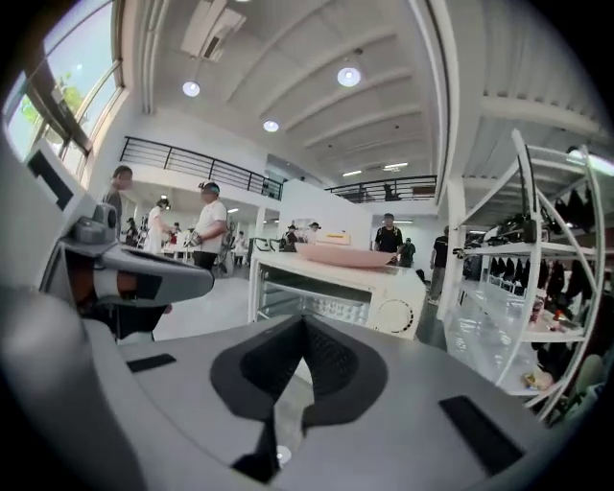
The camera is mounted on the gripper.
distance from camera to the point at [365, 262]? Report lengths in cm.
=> 27 cm
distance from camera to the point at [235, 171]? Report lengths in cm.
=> 463 cm
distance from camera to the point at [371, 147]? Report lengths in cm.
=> 514 cm
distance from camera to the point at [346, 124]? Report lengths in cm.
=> 443 cm
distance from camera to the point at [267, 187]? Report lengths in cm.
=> 561 cm
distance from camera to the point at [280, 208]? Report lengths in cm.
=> 567 cm
